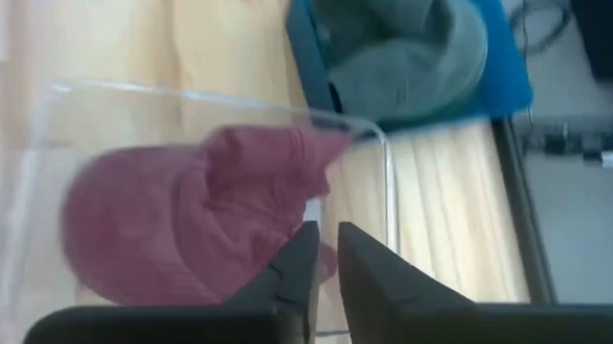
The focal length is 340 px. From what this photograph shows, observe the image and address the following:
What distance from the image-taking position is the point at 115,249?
0.670ft

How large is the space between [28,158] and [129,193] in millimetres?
131

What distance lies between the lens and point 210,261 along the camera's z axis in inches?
8.18

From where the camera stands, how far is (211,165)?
0.225m

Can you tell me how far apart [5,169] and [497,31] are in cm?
52.6

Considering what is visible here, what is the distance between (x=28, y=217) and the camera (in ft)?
0.861

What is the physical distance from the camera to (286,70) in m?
0.366

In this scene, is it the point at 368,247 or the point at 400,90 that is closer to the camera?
the point at 368,247

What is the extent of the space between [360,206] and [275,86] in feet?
0.514

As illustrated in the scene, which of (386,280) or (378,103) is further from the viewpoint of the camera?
(378,103)

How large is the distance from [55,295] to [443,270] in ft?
1.249

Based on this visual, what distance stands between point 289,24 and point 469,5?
0.603 ft

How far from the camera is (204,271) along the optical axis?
0.206m

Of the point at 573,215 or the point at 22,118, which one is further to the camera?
the point at 573,215

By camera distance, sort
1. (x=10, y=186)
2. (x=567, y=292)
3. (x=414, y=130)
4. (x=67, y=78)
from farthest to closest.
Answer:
(x=567, y=292) > (x=414, y=130) > (x=67, y=78) > (x=10, y=186)

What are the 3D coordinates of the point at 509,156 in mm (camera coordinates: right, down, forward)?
(258, -20, 432)

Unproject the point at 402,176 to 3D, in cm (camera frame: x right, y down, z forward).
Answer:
(11.0, 0.5, 38.9)

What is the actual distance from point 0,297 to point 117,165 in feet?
0.489

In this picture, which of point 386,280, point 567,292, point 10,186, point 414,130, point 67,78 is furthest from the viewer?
point 567,292

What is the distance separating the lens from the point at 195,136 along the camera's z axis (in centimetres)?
31.9

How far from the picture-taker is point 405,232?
0.379 metres

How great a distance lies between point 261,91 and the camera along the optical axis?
0.351m

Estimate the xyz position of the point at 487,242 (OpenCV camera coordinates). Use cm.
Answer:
(22.4, 8.7, 41.7)
